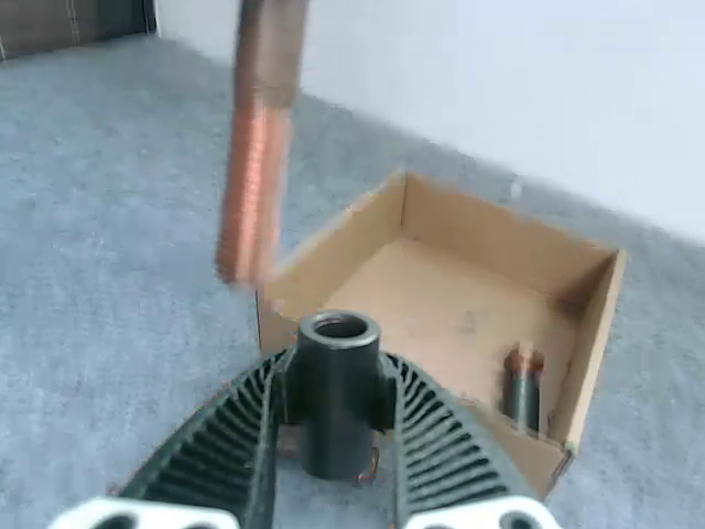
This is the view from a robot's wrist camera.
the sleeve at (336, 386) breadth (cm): 2.3
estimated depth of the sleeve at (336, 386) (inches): 4.2
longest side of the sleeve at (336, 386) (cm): 3.9
